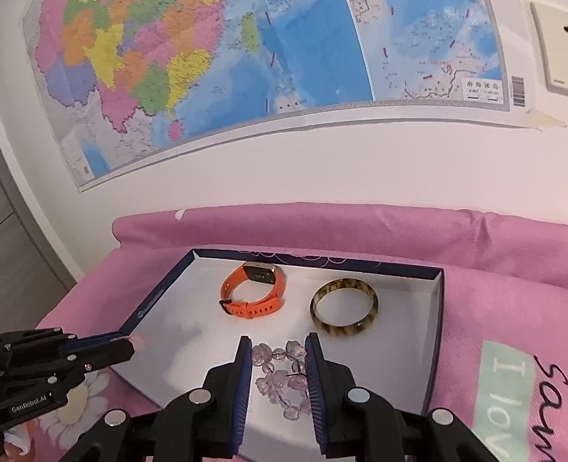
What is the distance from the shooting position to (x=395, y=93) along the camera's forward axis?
22.5 cm

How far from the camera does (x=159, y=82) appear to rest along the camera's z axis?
32.8cm

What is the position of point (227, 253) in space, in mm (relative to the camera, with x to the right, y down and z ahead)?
(-67, 26, 325)

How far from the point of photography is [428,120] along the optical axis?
8.84 inches

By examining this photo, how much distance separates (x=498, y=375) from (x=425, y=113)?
8.98 inches

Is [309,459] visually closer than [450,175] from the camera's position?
Yes

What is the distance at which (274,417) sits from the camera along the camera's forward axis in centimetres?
16.9

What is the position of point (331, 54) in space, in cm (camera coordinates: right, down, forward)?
(4.6, -17.3, 23.0)

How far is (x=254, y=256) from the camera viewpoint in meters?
0.304

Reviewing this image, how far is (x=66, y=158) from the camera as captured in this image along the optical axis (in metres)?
0.587

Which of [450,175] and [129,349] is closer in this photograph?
[129,349]

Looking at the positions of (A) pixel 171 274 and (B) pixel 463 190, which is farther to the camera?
(A) pixel 171 274

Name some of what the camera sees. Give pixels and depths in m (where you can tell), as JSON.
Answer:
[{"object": "white floor", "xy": [384, 361], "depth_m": 0.184}, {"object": "orange watch", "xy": [253, 292], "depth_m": 0.290}, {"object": "pale purple bead bracelet", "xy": [282, 378]}, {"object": "brown mottled bangle", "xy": [344, 308]}]

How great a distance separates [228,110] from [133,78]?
0.618 feet

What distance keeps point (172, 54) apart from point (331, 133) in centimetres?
23.3

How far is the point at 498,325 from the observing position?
0.546 ft

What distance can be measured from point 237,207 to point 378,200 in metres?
0.196

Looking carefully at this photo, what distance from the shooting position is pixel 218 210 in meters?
0.410
